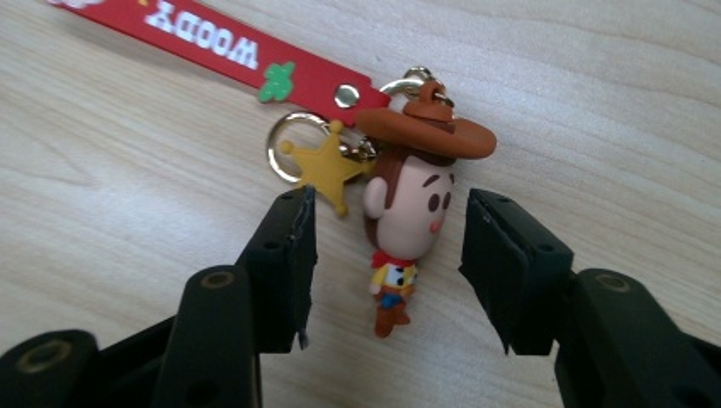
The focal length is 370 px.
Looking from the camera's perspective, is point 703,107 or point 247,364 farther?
point 703,107

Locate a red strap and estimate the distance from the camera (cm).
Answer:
(211, 38), 11.1 cm

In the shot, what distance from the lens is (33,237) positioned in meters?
0.123

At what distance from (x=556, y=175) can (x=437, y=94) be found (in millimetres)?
60

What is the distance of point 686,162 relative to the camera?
4.93 inches

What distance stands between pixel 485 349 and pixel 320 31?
0.399ft

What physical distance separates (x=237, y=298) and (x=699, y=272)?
155 mm

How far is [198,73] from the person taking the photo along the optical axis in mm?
120

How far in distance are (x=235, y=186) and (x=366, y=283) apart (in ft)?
0.180

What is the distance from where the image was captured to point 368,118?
0.100 meters

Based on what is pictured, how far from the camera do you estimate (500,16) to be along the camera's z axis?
12.0 centimetres

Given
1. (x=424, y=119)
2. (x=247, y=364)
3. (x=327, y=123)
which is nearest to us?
(x=247, y=364)

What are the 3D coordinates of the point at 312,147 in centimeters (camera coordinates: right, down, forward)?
(-1.5, -1.9, 12.2)

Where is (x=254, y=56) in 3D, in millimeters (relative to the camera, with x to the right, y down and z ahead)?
(-32, -46, 113)

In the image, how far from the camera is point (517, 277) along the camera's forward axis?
74mm

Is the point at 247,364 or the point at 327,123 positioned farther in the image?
the point at 327,123

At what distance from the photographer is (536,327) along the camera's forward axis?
7.5 cm

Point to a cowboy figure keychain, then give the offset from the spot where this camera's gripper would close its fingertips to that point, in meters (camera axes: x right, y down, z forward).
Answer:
(405, 211), offset (0.004, -0.006, -0.010)

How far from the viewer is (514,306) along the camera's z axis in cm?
7.6
